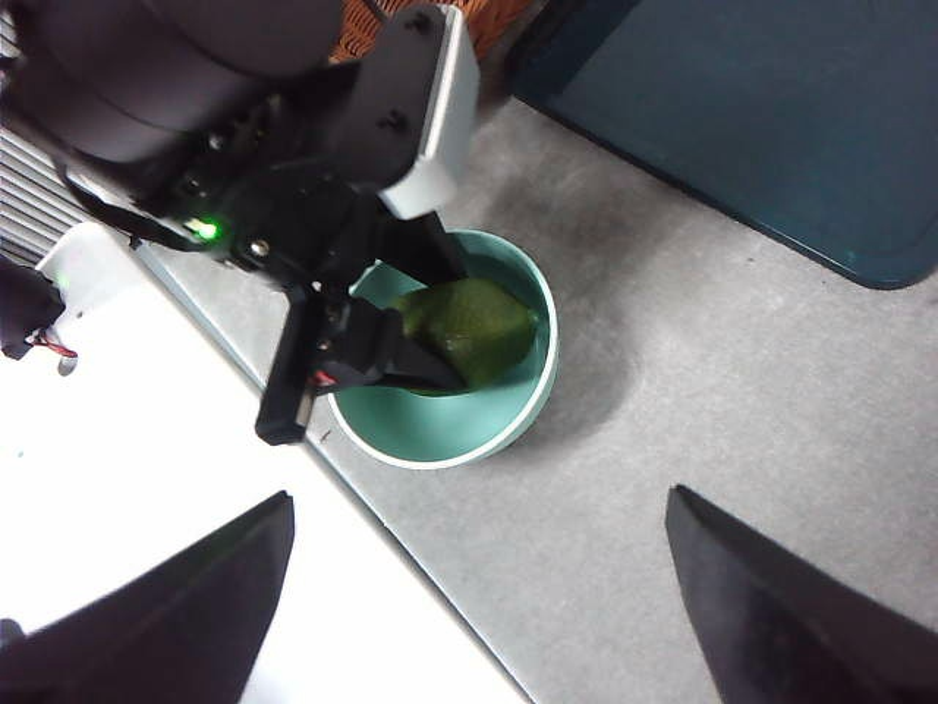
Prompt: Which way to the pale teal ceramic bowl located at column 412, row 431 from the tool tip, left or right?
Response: left

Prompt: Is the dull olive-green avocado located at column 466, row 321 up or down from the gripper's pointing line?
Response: down

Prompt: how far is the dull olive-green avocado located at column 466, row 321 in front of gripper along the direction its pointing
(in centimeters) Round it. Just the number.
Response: 18

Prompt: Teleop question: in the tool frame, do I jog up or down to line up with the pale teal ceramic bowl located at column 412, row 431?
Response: down

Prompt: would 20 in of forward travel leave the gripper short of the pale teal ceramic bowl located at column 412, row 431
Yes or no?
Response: no

